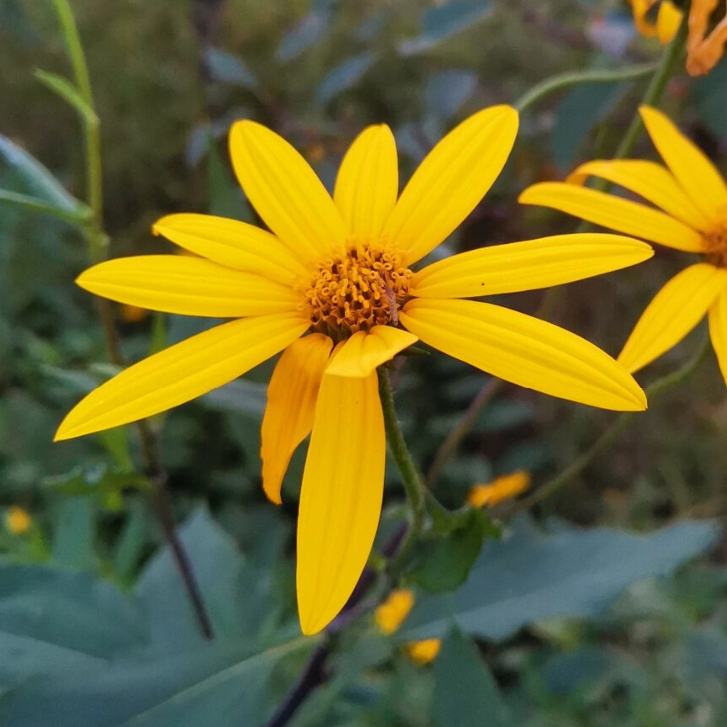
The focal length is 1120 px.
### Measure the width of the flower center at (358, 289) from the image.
About 13 mm.

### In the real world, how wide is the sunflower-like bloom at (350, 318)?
74 mm, roughly.

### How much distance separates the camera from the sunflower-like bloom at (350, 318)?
Approximately 137 mm.

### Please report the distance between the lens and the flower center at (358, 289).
That's 139 mm.

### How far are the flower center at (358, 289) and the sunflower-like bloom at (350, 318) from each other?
roughly 4 mm

